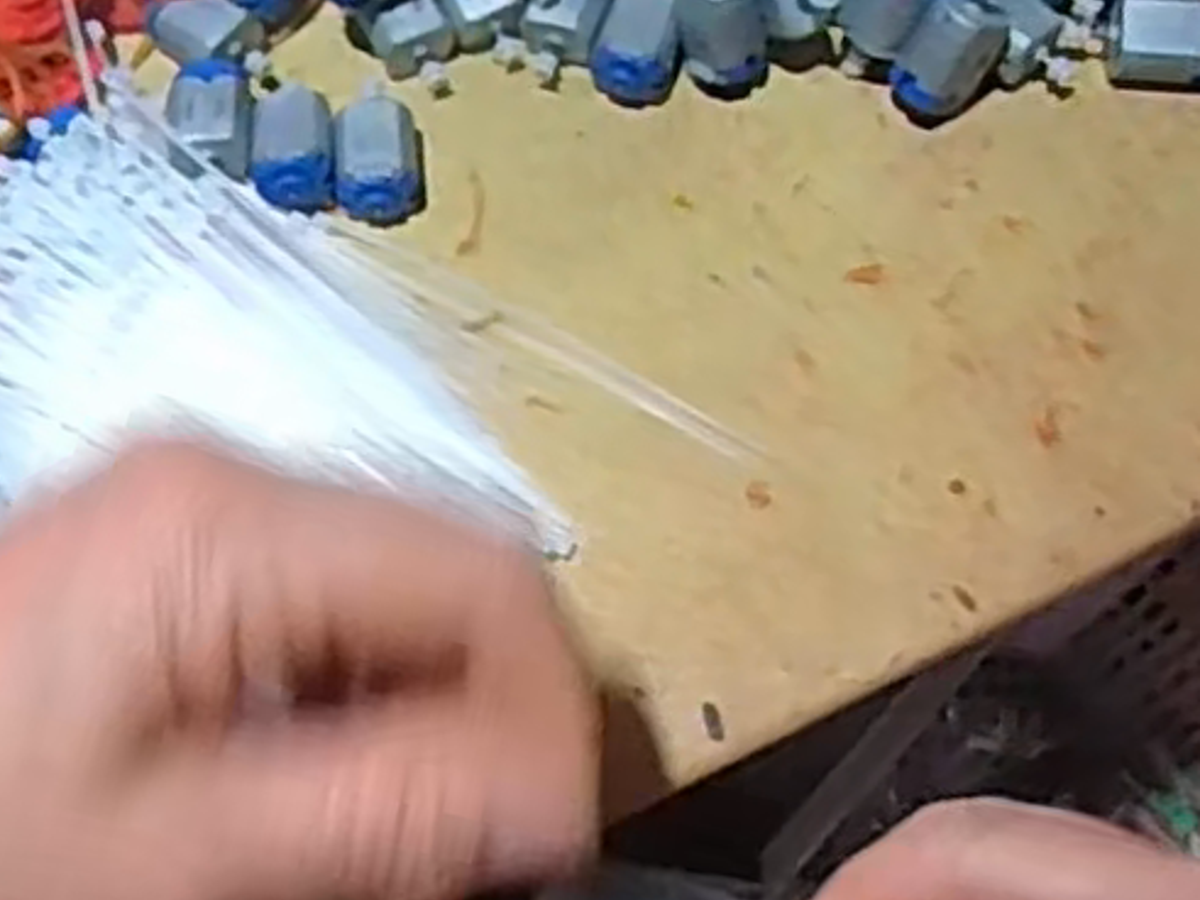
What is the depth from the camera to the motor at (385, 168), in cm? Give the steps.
Edges: (381, 92), (382, 227)
Physical size across the line of sight: about 3.2 cm
Size in the image = sqrt((382 - 381)^2 + (227 - 92)^2) = 135 px
Focal length: about 1530 px
Depth = focal length * physical size / size in the image = 1530 * 3.2 / 135 = 36.3 cm
